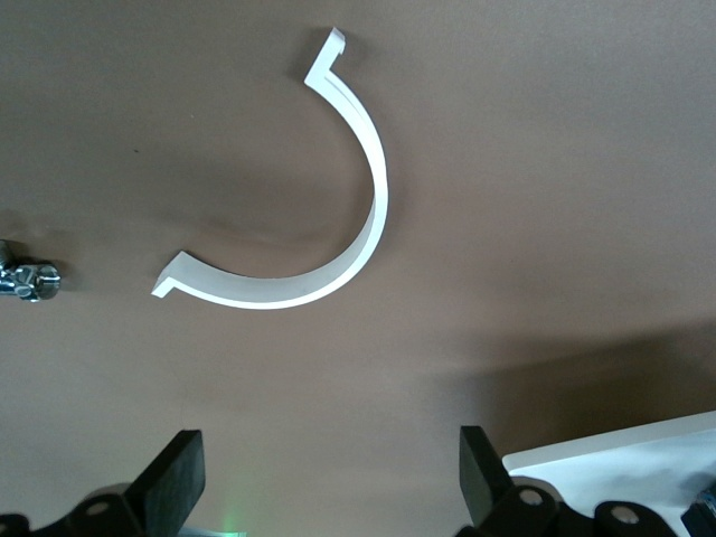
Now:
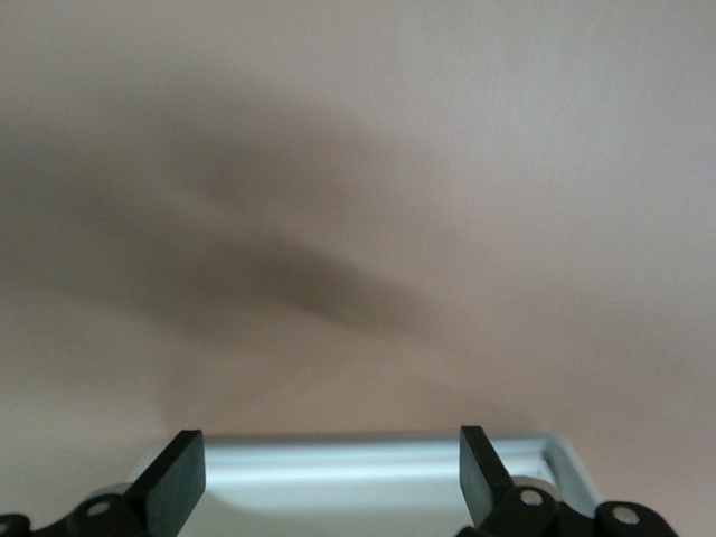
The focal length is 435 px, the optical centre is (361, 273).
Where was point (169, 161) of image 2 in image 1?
[526, 322]
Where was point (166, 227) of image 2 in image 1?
[515, 358]
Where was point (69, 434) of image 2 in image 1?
[418, 477]
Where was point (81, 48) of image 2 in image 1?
[471, 271]
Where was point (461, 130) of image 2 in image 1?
out of view
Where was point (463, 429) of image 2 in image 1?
on the gripper
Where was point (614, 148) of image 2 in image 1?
out of view
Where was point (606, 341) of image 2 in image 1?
out of view
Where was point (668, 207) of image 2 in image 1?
out of view
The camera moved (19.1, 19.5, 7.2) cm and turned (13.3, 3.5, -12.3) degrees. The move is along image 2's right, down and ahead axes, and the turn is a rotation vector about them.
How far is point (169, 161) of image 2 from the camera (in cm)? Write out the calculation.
Same point in image 1: (526, 322)
Lens distortion: small
With the camera's turn undone = (526, 322) rotated by (-13.3, -3.5, 12.3) degrees = (480, 460)
Disparity in x = 480 − 169 = 311 px
Pixels from centre = 480 − 361 = 119 px
Depth = (focal length × move right − pixels from centre × move ahead) / disparity = (435 × 19.1 − 119 × 7.2) / 311 = (8308.5 − 856.8) / 311 = 7451.7 / 311 = 24.0 cm
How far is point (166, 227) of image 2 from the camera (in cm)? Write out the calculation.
Same point in image 1: (515, 358)
Lens distortion: small
With the camera's turn undone = (515, 358) rotated by (-13.3, -3.5, 12.3) degrees = (463, 498)
Disparity in x = 463 − 166 = 297 px
Pixels from centre = 463 − 361 = 102 px
Depth = (focal length × move right − pixels from centre × move ahead) / disparity = (435 × 19.1 − 102 × 7.2) / 297 = (8308.5 − 734.4) / 297 = 7574.1 / 297 = 25.5 cm
